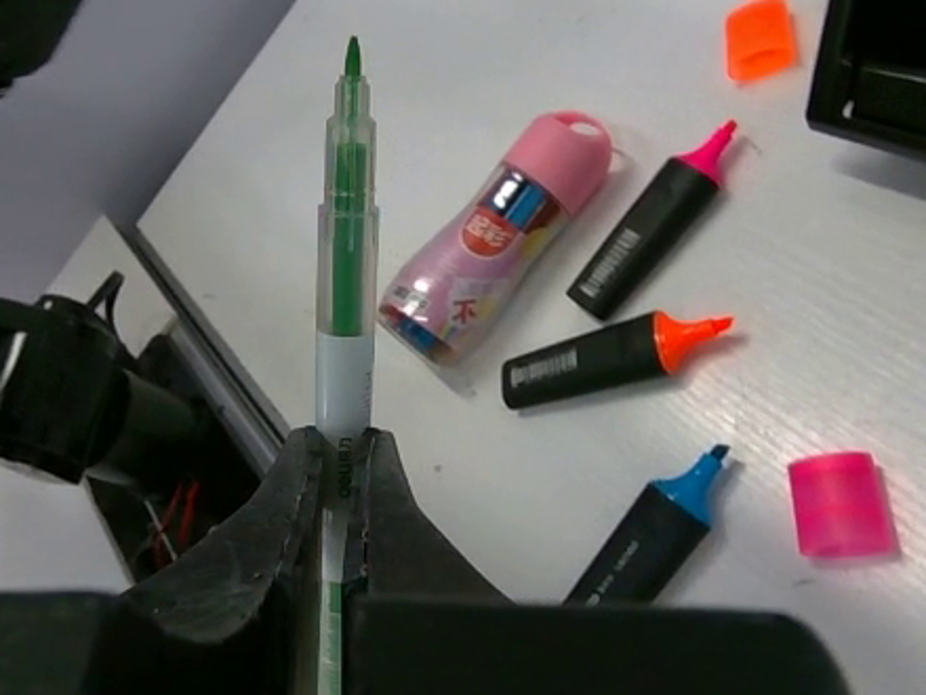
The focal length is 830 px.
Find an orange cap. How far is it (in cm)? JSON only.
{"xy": [762, 47], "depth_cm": 34.8}
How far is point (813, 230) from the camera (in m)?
0.313
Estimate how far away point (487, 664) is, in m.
0.032
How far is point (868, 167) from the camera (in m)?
0.310
